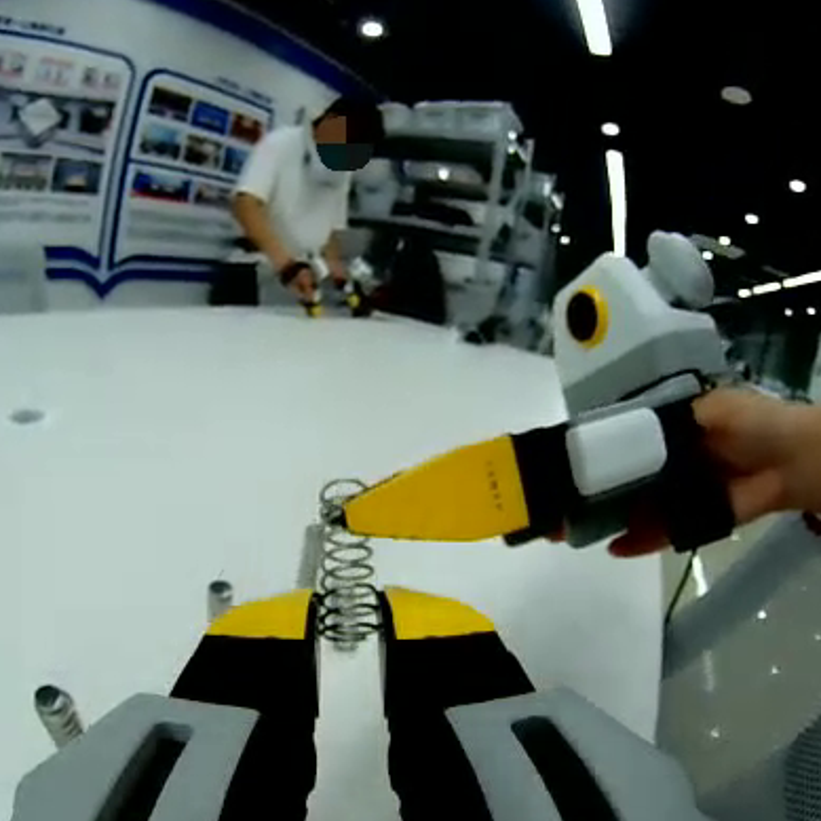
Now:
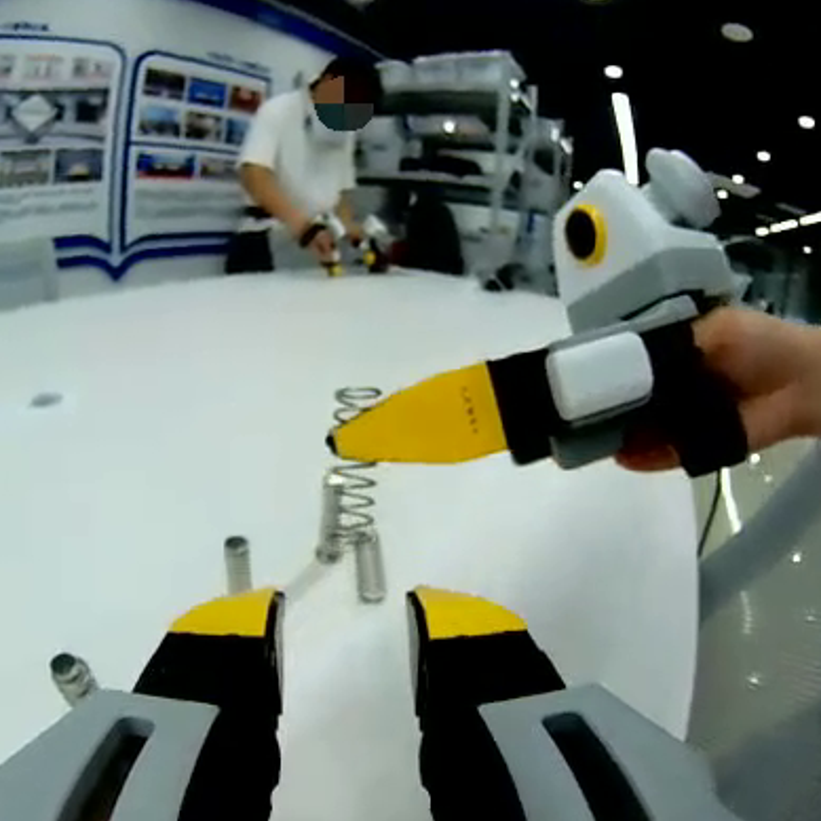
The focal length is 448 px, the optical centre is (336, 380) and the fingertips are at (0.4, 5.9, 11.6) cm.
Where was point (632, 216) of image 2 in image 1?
[632, 298]
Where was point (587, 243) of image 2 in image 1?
[589, 325]
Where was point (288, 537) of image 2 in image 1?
[268, 581]
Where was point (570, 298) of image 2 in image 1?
[570, 378]
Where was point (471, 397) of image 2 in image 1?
[495, 471]
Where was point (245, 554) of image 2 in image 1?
[229, 598]
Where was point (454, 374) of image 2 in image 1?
[479, 447]
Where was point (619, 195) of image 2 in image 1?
[621, 277]
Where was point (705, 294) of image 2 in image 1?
[702, 373]
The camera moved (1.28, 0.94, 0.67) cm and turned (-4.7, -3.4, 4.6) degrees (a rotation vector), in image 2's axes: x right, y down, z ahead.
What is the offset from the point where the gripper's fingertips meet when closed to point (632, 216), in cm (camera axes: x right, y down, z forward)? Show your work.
Match in image 1: (632, 298)
Lens distortion: too large to triangulate
Depth ≈ 13.7 cm
Right of the camera ≈ 11.4 cm
Down from the camera ≈ -6.3 cm
Offset = (right, down, depth) - fingertips = (11.4, -6.3, 13.7) - (0.4, 5.9, 11.6) = (11.0, -12.2, 2.1) cm
Is that point where the fingertips would close? no
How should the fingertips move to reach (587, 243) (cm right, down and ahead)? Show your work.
Match in image 1: (589, 325)
Lens distortion: too large to triangulate
Depth ≈ 16.3 cm
Right of the camera ≈ 10.7 cm
Down from the camera ≈ -5.8 cm
Offset = (right, down, depth) - fingertips = (10.7, -5.8, 16.3) - (0.4, 5.9, 11.6) = (10.3, -11.7, 4.7) cm
Is that point where the fingertips would close? no
